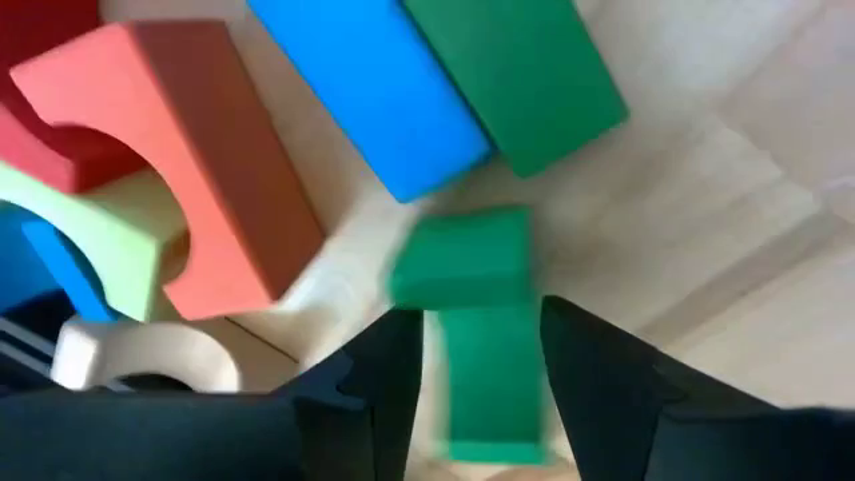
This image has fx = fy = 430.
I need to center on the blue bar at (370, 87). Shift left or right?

left

